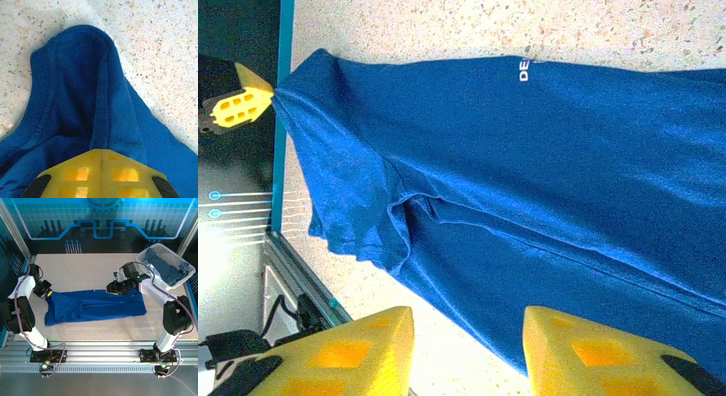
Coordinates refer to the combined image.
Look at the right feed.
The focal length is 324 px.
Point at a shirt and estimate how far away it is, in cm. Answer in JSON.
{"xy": [545, 181], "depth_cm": 21.7}
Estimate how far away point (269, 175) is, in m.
0.641
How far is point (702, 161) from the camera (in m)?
0.160
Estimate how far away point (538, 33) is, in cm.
22.1
